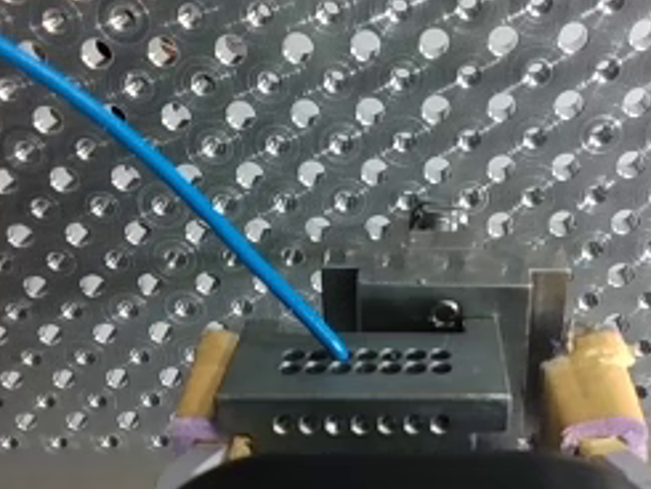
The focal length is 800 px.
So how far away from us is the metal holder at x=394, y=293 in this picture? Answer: That's 14 cm.
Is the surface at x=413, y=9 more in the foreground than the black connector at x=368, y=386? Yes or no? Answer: No
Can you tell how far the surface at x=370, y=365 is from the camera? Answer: Around 12 cm.
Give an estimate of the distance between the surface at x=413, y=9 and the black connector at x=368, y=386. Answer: I'd say 15 cm.
